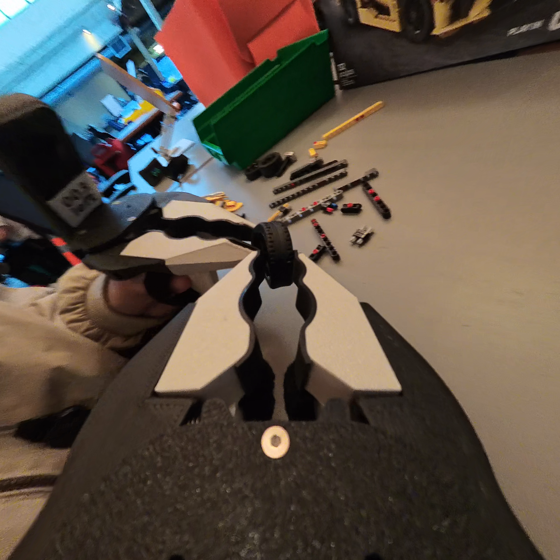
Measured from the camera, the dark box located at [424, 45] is 35.6 cm away.
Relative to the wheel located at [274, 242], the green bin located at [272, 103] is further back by 32.3 cm.
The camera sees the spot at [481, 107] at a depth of 27.3 cm.
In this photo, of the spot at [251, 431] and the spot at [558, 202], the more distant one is the spot at [558, 202].
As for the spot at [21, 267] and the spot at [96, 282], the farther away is the spot at [21, 267].
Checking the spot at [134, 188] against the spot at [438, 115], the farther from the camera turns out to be the spot at [134, 188].
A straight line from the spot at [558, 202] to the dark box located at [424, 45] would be 34.9 cm long.
